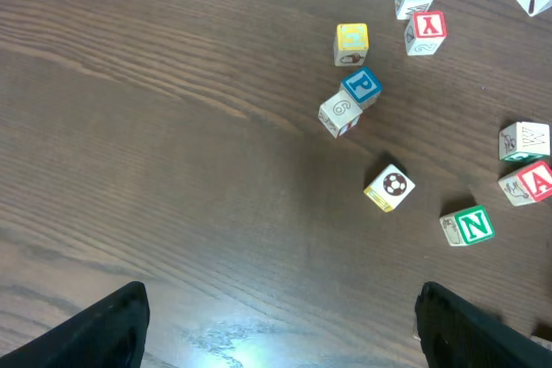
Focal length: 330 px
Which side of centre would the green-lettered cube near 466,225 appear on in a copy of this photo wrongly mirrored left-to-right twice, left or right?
Right.
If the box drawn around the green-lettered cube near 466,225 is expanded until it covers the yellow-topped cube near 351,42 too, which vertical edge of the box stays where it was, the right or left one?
Right.
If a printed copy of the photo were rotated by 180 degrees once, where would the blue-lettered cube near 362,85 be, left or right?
Left.
